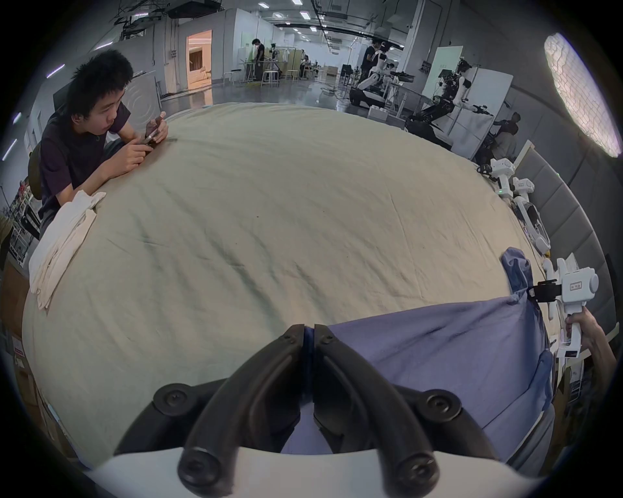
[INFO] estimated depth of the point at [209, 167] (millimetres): 282
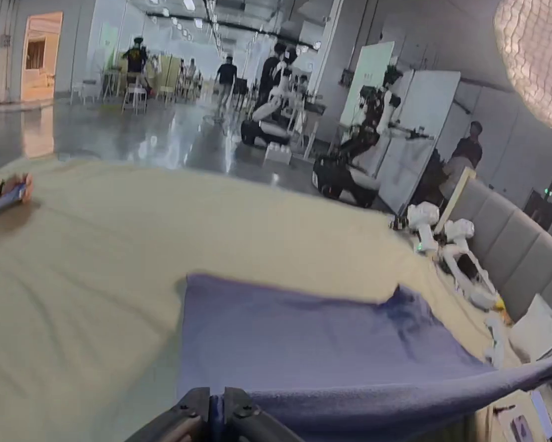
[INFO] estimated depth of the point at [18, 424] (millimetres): 158
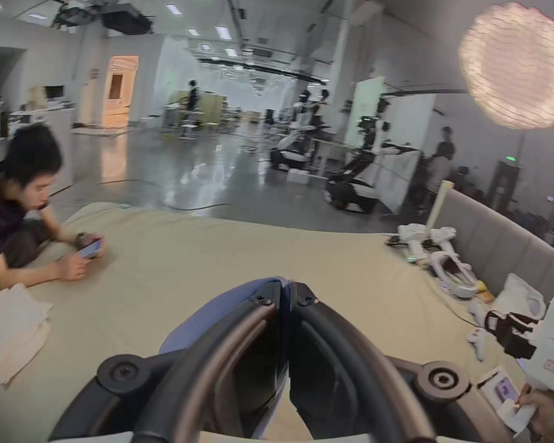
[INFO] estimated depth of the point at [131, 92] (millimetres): 4865
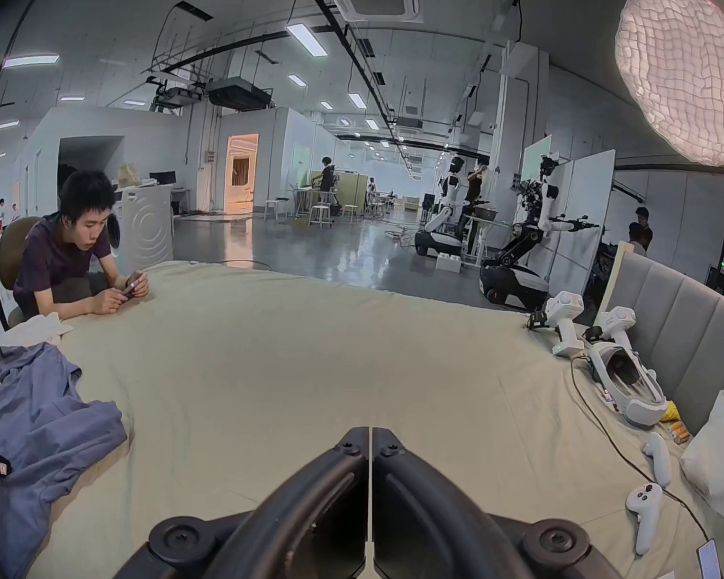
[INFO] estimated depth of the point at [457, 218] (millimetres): 3835
